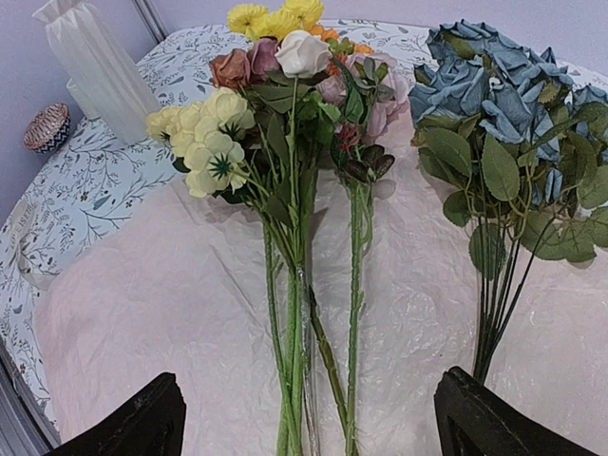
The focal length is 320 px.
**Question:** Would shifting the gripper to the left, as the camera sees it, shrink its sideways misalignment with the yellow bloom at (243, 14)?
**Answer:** yes

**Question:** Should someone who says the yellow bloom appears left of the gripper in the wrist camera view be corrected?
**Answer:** no

